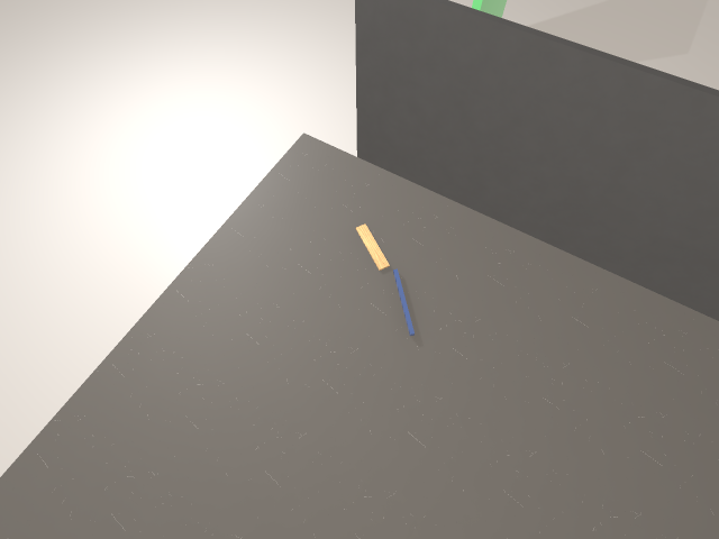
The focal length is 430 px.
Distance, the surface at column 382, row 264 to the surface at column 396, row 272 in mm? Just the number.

38

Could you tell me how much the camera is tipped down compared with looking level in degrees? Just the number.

63

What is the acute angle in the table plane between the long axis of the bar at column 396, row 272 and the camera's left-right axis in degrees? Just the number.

79

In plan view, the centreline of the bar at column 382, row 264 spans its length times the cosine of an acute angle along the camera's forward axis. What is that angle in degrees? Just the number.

25

